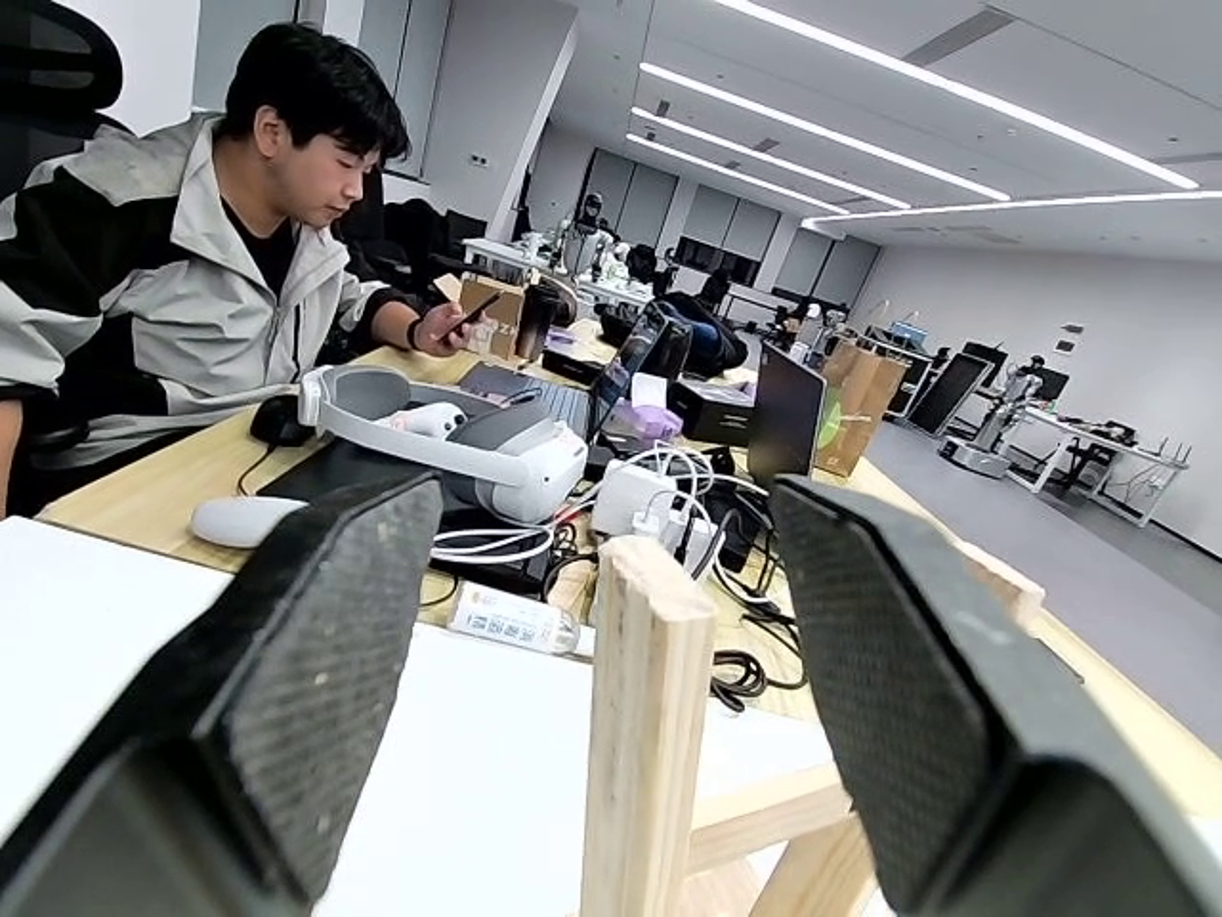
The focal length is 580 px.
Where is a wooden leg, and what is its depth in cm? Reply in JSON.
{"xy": [655, 621], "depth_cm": 11.1}
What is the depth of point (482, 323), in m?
1.25
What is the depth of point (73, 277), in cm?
69.1
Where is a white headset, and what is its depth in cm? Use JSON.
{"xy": [516, 459], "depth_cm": 52.9}
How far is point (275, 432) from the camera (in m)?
0.62
